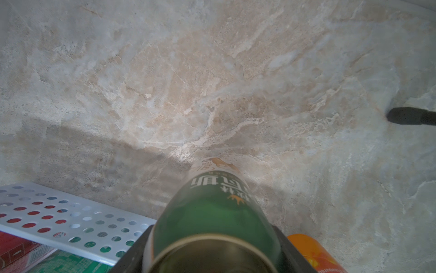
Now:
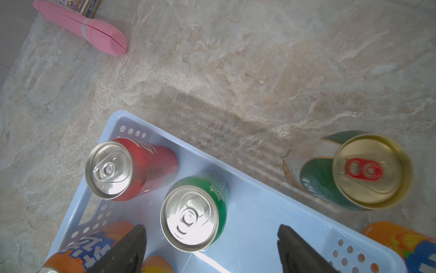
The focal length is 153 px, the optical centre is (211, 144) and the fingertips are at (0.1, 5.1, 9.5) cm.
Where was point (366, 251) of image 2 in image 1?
out of view
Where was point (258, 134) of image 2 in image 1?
[156, 162]
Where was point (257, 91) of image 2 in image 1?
[145, 108]
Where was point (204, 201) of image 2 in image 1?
out of view
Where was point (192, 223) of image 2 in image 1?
out of view
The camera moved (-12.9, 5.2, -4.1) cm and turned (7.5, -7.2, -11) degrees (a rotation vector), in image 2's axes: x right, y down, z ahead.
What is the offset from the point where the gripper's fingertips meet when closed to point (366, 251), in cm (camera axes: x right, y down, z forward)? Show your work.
Same point in image 1: out of view, so can't triangulate
Estimated depth ≈ 16.0 cm
Right of the camera ≈ 16.3 cm
Down from the camera ≈ 10.3 cm
Offset = (right, down, depth) - fingertips = (16.3, 10.3, 16.0) - (0.1, 5.1, 9.5) = (16.2, 5.2, 6.5) cm
If I closed now, would that point be between the fingertips? no
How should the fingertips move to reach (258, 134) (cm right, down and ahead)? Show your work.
Same point in image 1: (156, 162)
Lens distortion: small
With the camera's turn undone = (156, 162) rotated by (-7.5, 7.2, 11) degrees = (172, 173)
Shift in x = 172 - 258 = -86 px
Pixels from centre = 172 - 211 = -39 px
Depth = (focal length × move right - pixels from centre × move ahead) / shift = (153 × (-12.9) - (-39) × (-4.1)) / (-86) = (-1973.7 - 159.9) / (-86) = -2133.6 / (-86) = 24.8 cm
Right of the camera = (x - centre x) × depth / focal length = (258 - 211) × 24.8 / 153 = 7.6 cm
Down from the camera = (y - centre y) × depth / focal length = (134 - 144) × 24.8 / 153 = -1.6 cm
Offset = (right, down, depth) - fingertips = (7.6, -1.6, 24.8) - (0.1, 5.1, 9.5) = (7.5, -6.7, 15.3) cm
If I closed now, would that point be between the fingertips? no
